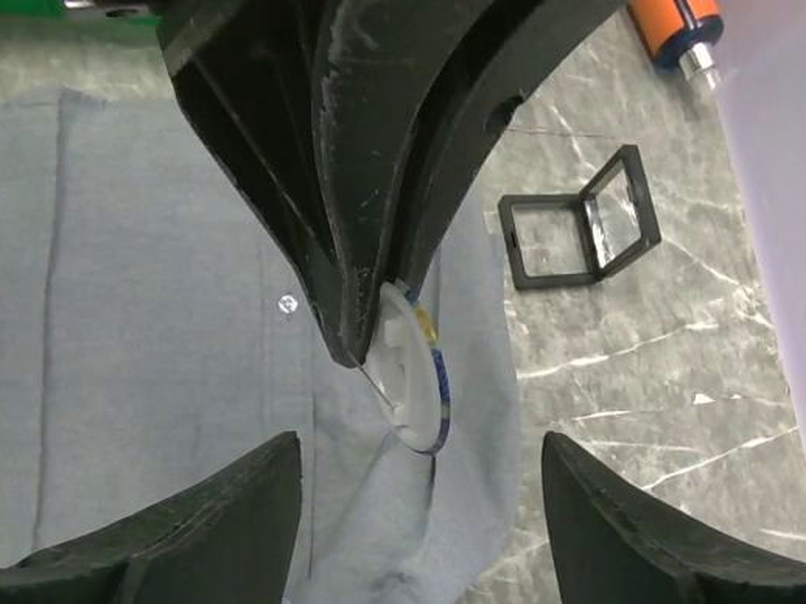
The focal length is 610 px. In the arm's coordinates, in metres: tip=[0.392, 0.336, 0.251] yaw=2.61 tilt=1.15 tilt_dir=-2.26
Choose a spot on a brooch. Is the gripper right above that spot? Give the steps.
Brooch: pixel (427, 391)
Going straight down, the gripper lands at: (419, 446)
Gap right in the picture ≈ -0.003 m
Gap up in the picture ≈ 0.010 m
Picture right, in the arm's axes = (cos(yaw), sin(yaw)) = (cos(2.61), sin(2.61)) = (-0.862, 0.507)
Picture up, in the arm's axes = (-sin(yaw), cos(yaw)) = (-0.507, -0.862)
Move = gap right × picture right + gap up × picture up = -0.003 × (-0.862, 0.507) + 0.010 × (-0.507, -0.862) = (-0.002, -0.010) m
Goal = tip + move = (0.392, 0.336) + (-0.002, -0.010) = (0.390, 0.326) m
Length of the move = √((-0.002)² + (-0.010)²) = 0.010 m
Lined up (within 0.02 m)? 0.010 < 0.02, so yes
